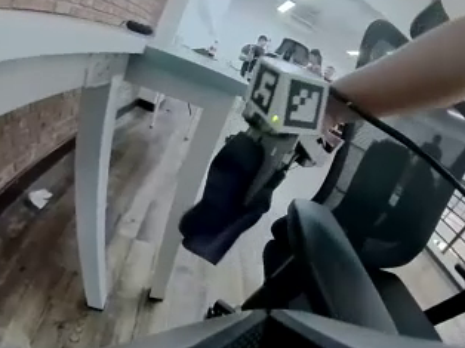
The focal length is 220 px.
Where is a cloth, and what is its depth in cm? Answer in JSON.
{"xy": [212, 227], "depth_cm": 32.6}
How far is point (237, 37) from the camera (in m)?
4.273
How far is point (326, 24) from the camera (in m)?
4.100
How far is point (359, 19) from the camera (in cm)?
391.4
